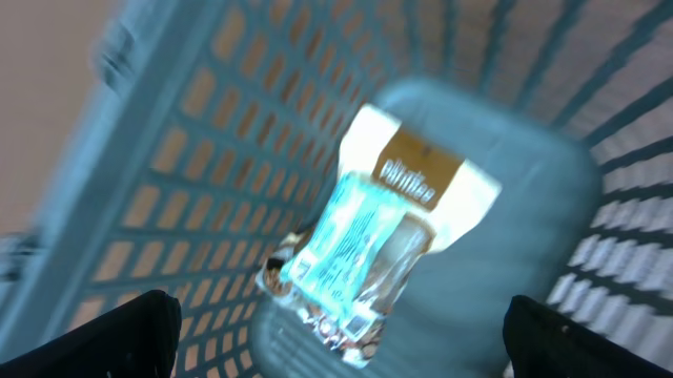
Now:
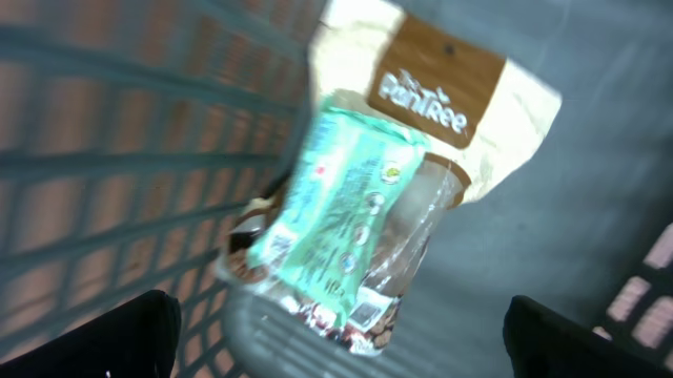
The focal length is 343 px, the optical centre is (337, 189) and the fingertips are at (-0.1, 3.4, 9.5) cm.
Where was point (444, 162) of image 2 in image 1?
[417, 219]
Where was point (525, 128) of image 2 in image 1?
[473, 203]
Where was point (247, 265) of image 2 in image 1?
[278, 281]
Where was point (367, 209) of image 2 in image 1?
[364, 244]
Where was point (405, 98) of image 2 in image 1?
[397, 175]
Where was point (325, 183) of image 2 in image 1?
[339, 225]
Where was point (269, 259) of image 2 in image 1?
[295, 275]
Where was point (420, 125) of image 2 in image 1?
[403, 194]
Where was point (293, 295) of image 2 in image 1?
[307, 308]
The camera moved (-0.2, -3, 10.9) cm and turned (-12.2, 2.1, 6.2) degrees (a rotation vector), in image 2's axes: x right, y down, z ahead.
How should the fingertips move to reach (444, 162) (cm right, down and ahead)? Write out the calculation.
Same point in image 1: (417, 219)
Lens distortion: small
With the camera's turn undone = (417, 219) rotated by (12.2, -2.1, -6.2) degrees = (403, 138)
Disparity in x = 403 - 444 = -41 px
Pixels from centre = 403 - 337 = 66 px
Depth = (focal length · move right - pixels from centre · move ahead) / disparity = (343 · (-0.2) - 66 · 10.9) / (-41) = (-68.6 - 719.4) / (-41) = -788 / (-41) = 19.2 cm
Right of the camera = (x - centre x) · depth / focal length = (444 - 337) · 19.2 / 343 = 6.0 cm
Down from the camera = (y - centre y) · depth / focal length = (162 - 189) · 19.2 / 343 = -1.5 cm
Offset = (right, down, depth) - fingertips = (6.0, -1.5, 19.2) - (-0.1, 3.4, 9.5) = (6.1, -4.9, 9.7) cm
Would closing now pinch that exact spot? no
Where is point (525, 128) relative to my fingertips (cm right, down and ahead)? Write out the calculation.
Same point in image 1: (473, 203)
Lens distortion: small
With the camera's turn undone = (473, 203) rotated by (12.2, -2.1, -6.2) degrees = (458, 116)
Disparity in x = 458 - 525 = -67 px
Pixels from centre = 458 - 337 = 121 px
Depth = (focal length · move right - pixels from centre · move ahead) / disparity = (343 · (-0.2) - 121 · 10.9) / (-67) = (-68.6 - 1318.9) / (-67) = -1387.5 / (-67) = 20.7 cm
Right of the camera = (x - centre x) · depth / focal length = (525 - 337) · 20.7 / 343 = 11.3 cm
Down from the camera = (y - centre y) · depth / focal length = (128 - 189) · 20.7 / 343 = -3.7 cm
Offset = (right, down, depth) - fingertips = (11.3, -3.7, 20.7) - (-0.1, 3.4, 9.5) = (11.4, -7.1, 11.2) cm
Would closing now pinch that exact spot? no
